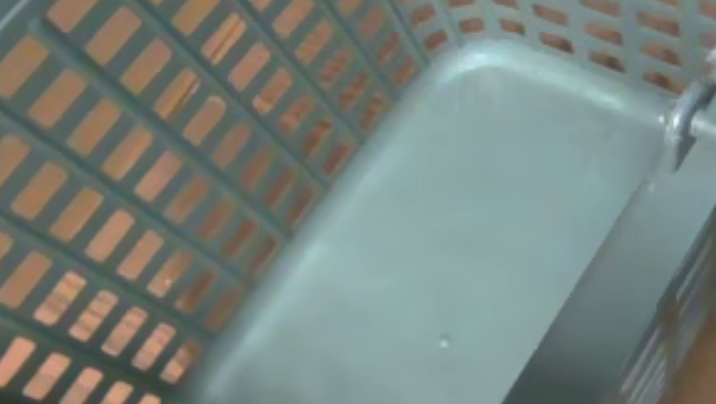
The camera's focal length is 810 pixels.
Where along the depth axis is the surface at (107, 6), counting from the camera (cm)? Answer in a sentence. The distance from the camera to the surface at (107, 6) comes out to 35.7 cm.
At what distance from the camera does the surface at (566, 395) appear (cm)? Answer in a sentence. From the viewpoint of this photo, the surface at (566, 395) is 15.4 cm away.
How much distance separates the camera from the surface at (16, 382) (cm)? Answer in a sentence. The surface at (16, 382) lies at roughly 40.1 cm from the camera.
